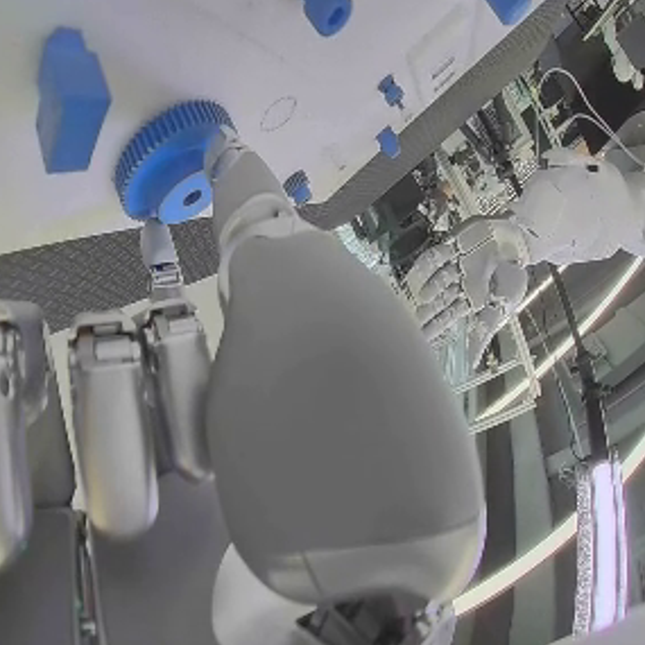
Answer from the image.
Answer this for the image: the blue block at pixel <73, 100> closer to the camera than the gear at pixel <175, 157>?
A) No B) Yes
B)
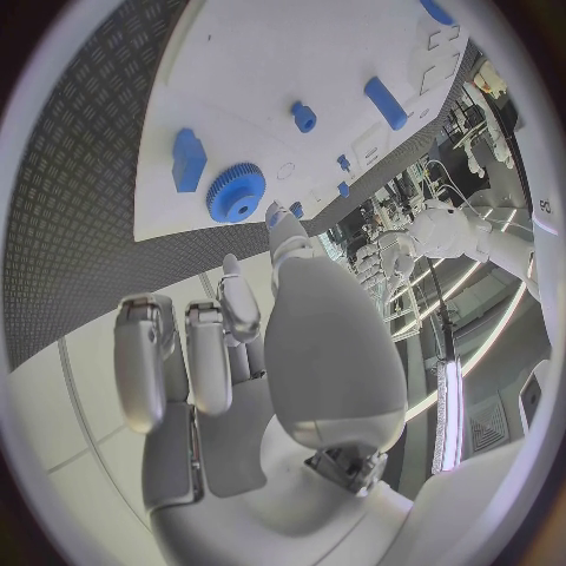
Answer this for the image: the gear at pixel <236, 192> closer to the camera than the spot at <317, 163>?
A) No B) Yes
B)
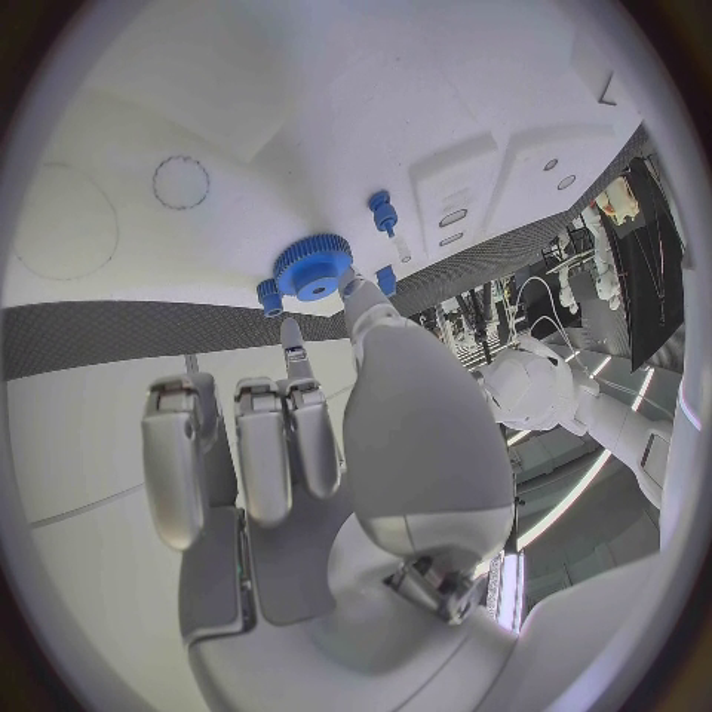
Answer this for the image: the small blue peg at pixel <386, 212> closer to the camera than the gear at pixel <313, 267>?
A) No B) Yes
B)
